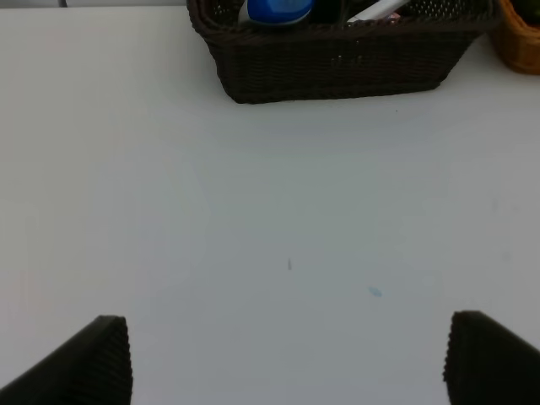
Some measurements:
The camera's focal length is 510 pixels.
> what is distance of the dark basket at (x=337, y=63) to the camera
a: 0.497 meters
b: 0.968 meters
a
> What is the depth value of the point at (x=164, y=154)?
a: 0.125 meters
b: 0.492 meters
c: 0.063 meters
d: 0.248 meters
b
> Is the point at (x=499, y=315) nearer the camera than the point at (x=279, y=80), or is it the reverse?
a: the point at (x=279, y=80)
b: the point at (x=499, y=315)
b
> closer to camera: the point at (x=229, y=99) or the point at (x=105, y=200)?
a: the point at (x=105, y=200)
b: the point at (x=229, y=99)
a
> dist the point at (x=105, y=200) to the dark basket at (x=337, y=63)?
a: 0.253 meters
b: 0.511 meters
c: 0.359 meters
a
> Roughly how far is the point at (x=499, y=315) from the point at (x=164, y=154) in the actual scene?
a: 0.327 meters
b: 0.494 meters
a
> depth from camera for the point at (x=105, y=223)
a: 0.214 meters
b: 1.920 meters
c: 0.445 meters
d: 0.924 meters
c
